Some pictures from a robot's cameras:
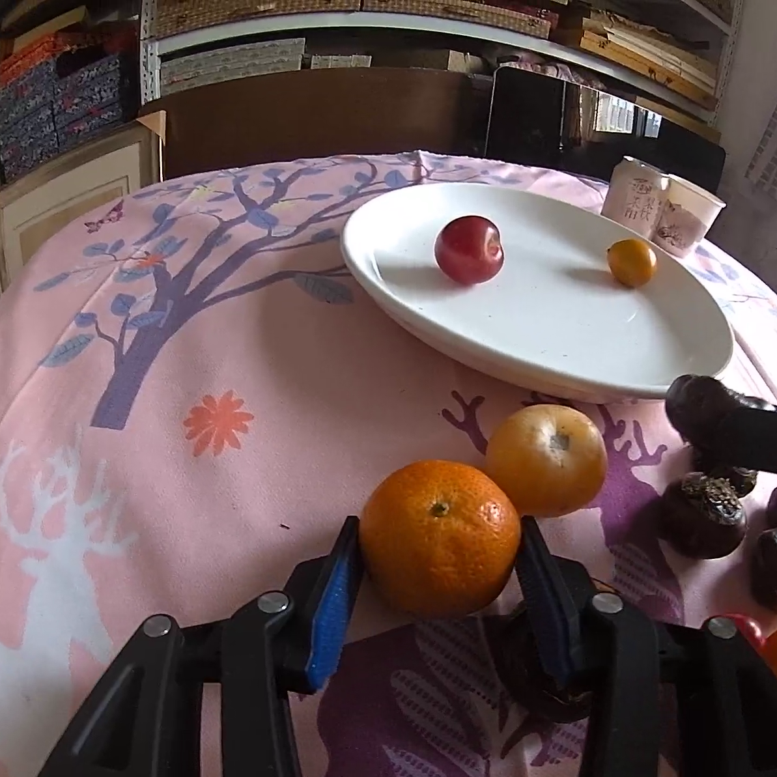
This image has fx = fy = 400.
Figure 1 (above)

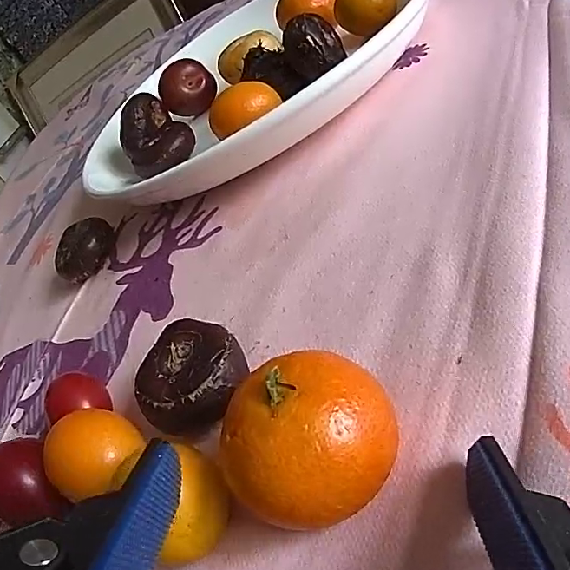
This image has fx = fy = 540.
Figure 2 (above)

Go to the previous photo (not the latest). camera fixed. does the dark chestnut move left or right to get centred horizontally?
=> left
